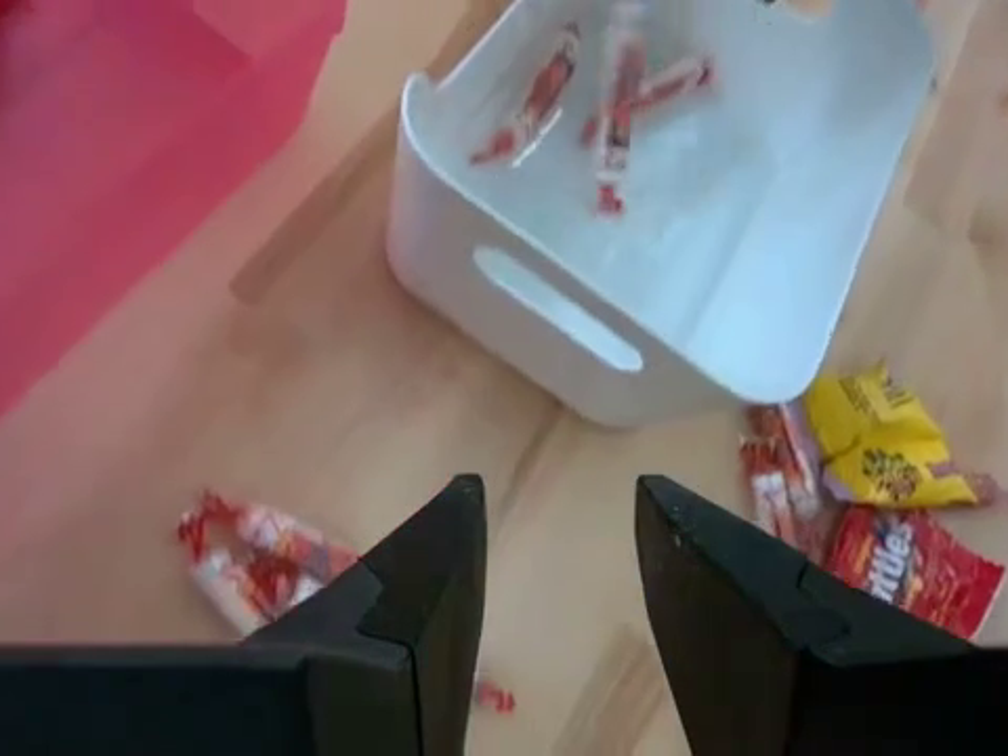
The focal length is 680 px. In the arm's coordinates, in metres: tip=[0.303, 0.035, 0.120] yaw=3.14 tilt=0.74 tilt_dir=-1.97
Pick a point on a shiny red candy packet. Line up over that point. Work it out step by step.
Shiny red candy packet: at (899, 557)
Spot straight below the gripper: (405, 559)
Error right in the image ≈ 0.201 m
Error up in the image ≈ 0.003 m
Image right, in the arm's axes = (cos(yaw), sin(yaw)) = (cos(3.14), sin(3.14)) = (-1.000, 0.002)
Image up, in the arm's axes = (-sin(yaw), cos(yaw)) = (-0.002, -1.000)
Move = error right × image right + error up × image up = 0.201 × (-1.000, 0.002) + 0.003 × (-0.002, -1.000) = (-0.201, -0.003) m
Target = tip + move = (0.303, 0.035) + (-0.201, -0.003) = (0.102, 0.032) m
Length of the move = √((-0.201)² + (-0.003)²) = 0.201 m
Lined up before the move (within 0.02 m)? 0.201 ≥ 0.02, so no
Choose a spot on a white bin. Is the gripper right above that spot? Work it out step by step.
White bin: at (660, 307)
Spot straight below the gripper: (405, 559)
Error right in the image ≈ 0.099 m
Error up in the image ≈ 0.101 m
Image right, in the arm's axes = (cos(yaw), sin(yaw)) = (cos(3.14), sin(3.14)) = (-1.000, 0.002)
Image up, in the arm's axes = (-sin(yaw), cos(yaw)) = (-0.002, -1.000)
Move = error right × image right + error up × image up = 0.099 × (-1.000, 0.002) + 0.101 × (-0.002, -1.000) = (-0.099, -0.101) m
Target = tip + move = (0.303, 0.035) + (-0.099, -0.101) = (0.204, -0.066) m
Length of the move = √((-0.099)² + (-0.101)²) = 0.141 m
Lined up (within 0.02 m)? 0.141 ≥ 0.02, so no
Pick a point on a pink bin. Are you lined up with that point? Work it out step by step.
Pink bin: at (26, 185)
Spot straight below the gripper: (405, 559)
Error right in the image ≈ -0.128 m
Error up in the image ≈ 0.113 m
Image right, in the arm's axes = (cos(yaw), sin(yaw)) = (cos(3.14), sin(3.14)) = (-1.000, 0.002)
Image up, in the arm's axes = (-sin(yaw), cos(yaw)) = (-0.002, -1.000)
Move = error right × image right + error up × image up = -0.128 × (-1.000, 0.002) + 0.113 × (-0.002, -1.000) = (0.128, -0.113) m
Target = tip + move = (0.303, 0.035) + (0.128, -0.113) = (0.431, -0.078) m
Length of the move = √(0.128² + (-0.113)²) = 0.171 m
Lined up (within 0.02 m)? 0.171 ≥ 0.02, so no
